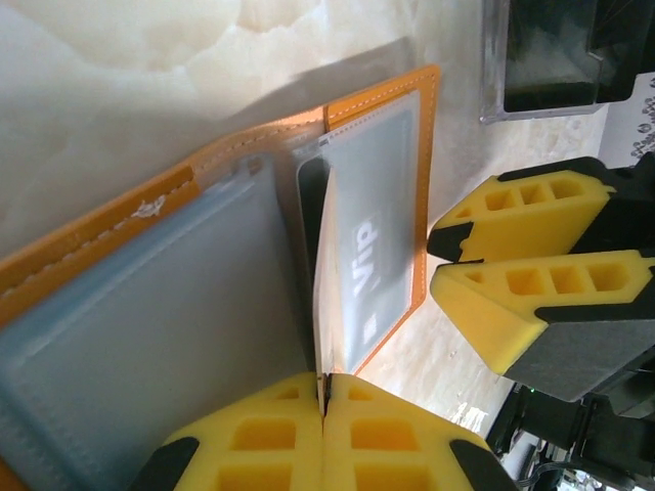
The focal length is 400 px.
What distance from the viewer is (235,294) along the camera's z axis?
9.4cm

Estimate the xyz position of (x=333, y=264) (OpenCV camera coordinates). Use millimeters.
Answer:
(4, 4, 115)

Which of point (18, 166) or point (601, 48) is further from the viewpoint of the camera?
point (601, 48)

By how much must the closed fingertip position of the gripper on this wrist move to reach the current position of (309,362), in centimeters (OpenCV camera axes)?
(-0.4, 0.1, 3.2)

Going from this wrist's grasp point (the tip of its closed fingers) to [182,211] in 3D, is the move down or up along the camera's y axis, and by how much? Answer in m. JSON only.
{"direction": "up", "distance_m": 0.042}

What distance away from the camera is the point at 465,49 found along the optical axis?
171mm

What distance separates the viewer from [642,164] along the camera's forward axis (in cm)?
15.4

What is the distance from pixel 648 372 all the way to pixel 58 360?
0.173 metres

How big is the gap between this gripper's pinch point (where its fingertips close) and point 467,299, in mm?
67

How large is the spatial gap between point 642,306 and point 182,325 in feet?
0.400

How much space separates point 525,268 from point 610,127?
592 millimetres

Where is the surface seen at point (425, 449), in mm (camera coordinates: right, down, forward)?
(16, 30, 61)

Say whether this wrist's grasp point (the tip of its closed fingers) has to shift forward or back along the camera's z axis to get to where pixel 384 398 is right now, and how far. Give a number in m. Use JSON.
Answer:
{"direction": "back", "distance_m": 0.017}

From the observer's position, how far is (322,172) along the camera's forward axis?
4.15 inches

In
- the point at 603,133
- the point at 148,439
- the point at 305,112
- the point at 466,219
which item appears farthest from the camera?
the point at 603,133

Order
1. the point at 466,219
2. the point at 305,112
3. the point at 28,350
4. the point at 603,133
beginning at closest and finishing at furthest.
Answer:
the point at 28,350, the point at 305,112, the point at 466,219, the point at 603,133

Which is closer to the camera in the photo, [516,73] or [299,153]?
[299,153]

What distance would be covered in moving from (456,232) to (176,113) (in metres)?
0.115

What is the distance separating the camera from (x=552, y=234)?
0.155 meters

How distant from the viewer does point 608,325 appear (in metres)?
0.113

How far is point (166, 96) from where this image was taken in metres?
0.078

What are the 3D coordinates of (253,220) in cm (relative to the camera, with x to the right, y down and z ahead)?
(-1.6, -0.7, 9.3)

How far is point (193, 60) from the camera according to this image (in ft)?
0.264

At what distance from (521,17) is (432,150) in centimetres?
8.1

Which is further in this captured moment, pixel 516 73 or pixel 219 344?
pixel 516 73

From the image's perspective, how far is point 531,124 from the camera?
27.6 cm
